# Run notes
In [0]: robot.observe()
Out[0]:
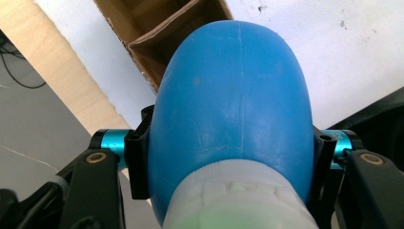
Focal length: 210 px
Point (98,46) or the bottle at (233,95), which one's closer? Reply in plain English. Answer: Looks like the bottle at (233,95).
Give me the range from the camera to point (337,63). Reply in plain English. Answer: It's 0.368 meters away.
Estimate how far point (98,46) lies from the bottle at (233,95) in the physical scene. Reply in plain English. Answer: Close to 0.358 meters.
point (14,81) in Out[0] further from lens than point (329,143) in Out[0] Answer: Yes
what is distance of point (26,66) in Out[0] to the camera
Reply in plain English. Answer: Maybe 1.068 meters.
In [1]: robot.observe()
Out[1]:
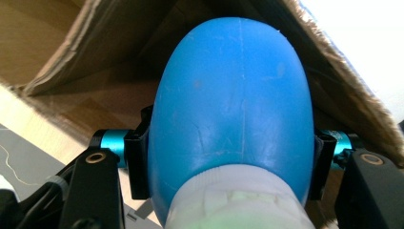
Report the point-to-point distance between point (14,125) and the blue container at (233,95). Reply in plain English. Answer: Close to 0.355 meters.
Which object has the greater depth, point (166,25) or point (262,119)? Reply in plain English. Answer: Point (166,25), I'd say.
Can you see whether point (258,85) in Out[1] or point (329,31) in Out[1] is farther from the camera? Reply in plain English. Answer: Point (329,31) in Out[1] sits farther back.
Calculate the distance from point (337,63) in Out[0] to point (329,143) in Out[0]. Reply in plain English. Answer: They're about 0.362 meters apart.
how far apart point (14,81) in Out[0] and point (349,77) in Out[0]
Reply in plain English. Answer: My estimate is 1.457 meters.
